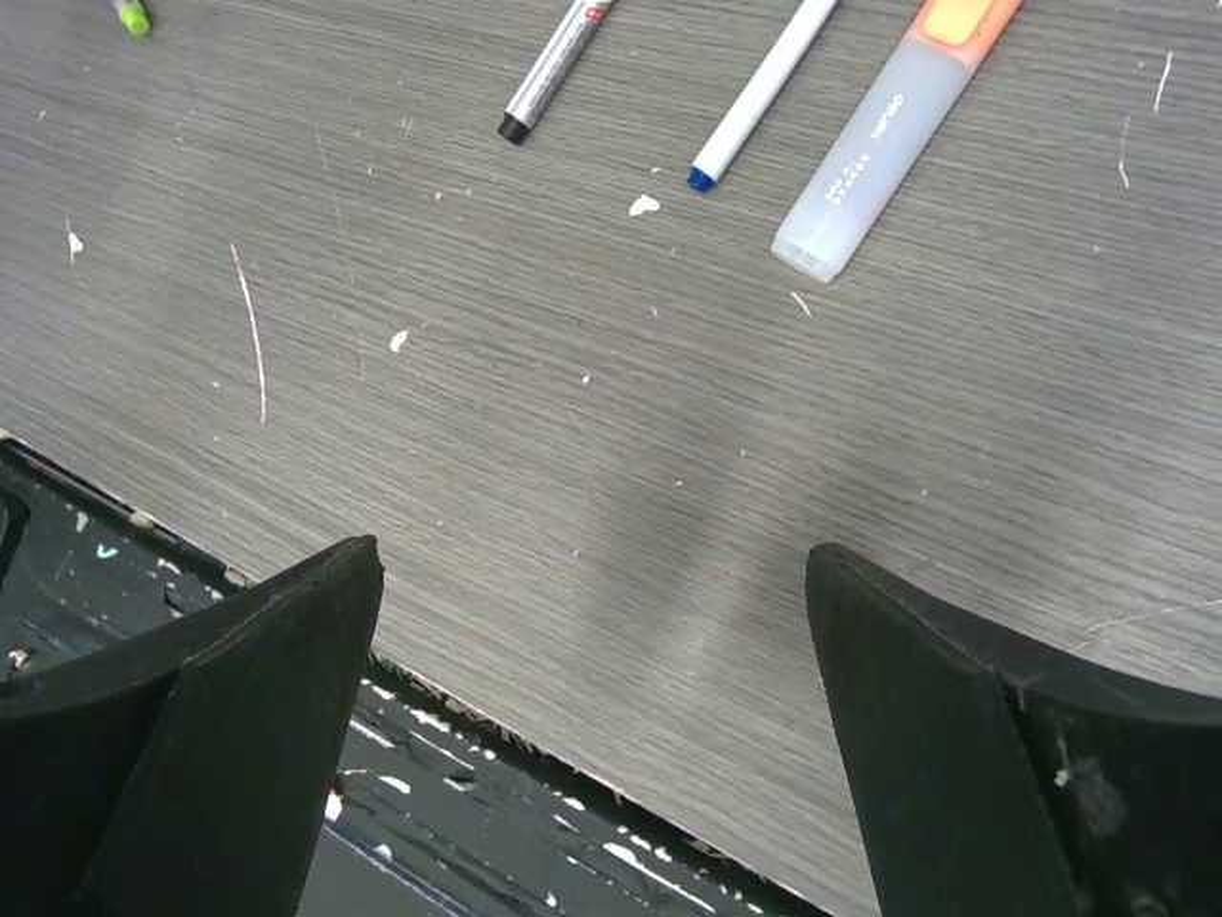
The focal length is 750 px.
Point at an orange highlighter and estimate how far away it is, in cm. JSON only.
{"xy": [948, 39], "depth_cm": 21.4}
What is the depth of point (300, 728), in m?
0.11
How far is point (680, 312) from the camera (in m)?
0.25
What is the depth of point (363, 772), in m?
0.29
